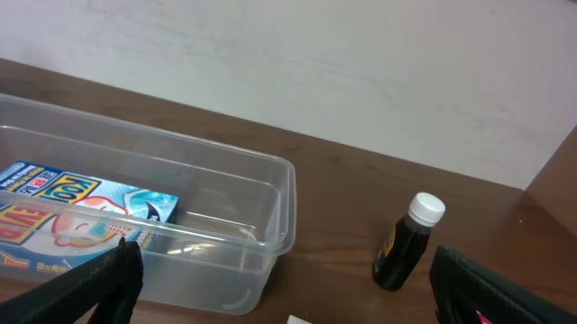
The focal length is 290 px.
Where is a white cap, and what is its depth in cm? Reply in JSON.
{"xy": [427, 206], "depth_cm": 27.8}
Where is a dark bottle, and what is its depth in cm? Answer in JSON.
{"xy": [399, 255], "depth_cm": 29.8}
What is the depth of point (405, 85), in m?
0.56
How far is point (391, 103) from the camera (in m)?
0.58
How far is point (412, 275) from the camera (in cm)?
35.0
